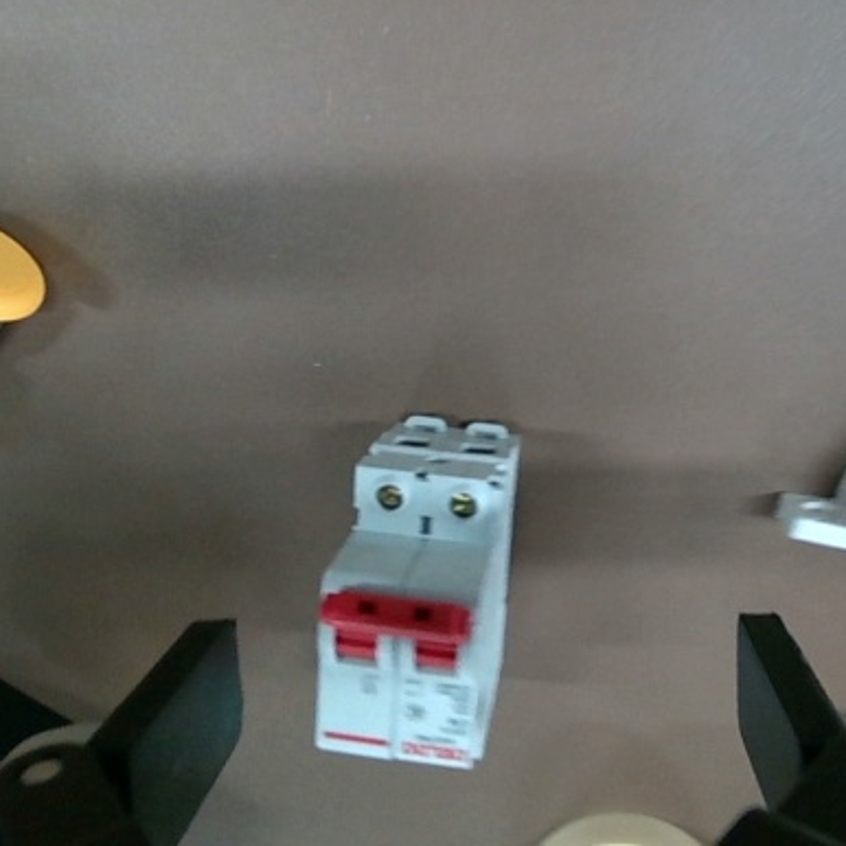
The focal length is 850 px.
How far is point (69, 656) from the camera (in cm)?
26.9
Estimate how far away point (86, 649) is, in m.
0.268
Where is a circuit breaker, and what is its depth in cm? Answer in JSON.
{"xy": [415, 584], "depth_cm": 18.7}
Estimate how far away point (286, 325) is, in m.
0.241
